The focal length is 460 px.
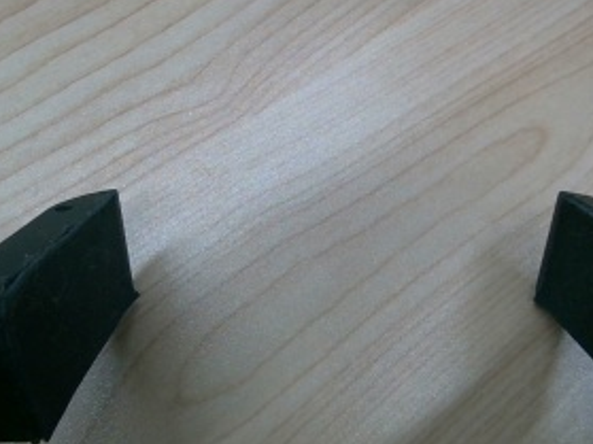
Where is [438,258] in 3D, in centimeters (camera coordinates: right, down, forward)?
(3.2, 0.8, 10.2)

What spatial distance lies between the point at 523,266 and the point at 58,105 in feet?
0.389

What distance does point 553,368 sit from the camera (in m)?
0.092

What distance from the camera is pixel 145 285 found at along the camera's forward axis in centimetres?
10.0

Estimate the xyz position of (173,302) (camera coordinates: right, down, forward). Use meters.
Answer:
(-0.026, 0.017, 0.098)

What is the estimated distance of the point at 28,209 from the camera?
0.106 metres

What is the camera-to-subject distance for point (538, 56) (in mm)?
124

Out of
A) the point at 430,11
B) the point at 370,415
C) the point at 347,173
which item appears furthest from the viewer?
the point at 430,11

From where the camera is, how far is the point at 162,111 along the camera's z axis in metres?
0.117

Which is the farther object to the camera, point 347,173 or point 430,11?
point 430,11

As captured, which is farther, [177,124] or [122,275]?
[177,124]

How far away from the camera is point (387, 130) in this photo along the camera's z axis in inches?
4.51

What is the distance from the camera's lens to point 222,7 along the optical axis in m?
0.131

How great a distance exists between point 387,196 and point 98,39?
89 mm

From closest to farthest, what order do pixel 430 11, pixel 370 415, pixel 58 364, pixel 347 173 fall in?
pixel 58 364
pixel 370 415
pixel 347 173
pixel 430 11

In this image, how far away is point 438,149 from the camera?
4.43 inches

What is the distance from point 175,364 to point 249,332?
0.64 inches

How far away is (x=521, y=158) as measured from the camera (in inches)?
4.39

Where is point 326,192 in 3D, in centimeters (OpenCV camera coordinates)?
(0.7, -0.7, 10.8)

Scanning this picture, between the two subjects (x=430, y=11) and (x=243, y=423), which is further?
(x=430, y=11)

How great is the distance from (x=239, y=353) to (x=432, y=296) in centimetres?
4.3

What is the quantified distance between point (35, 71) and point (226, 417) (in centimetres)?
10.0

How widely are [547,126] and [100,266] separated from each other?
10.8 centimetres
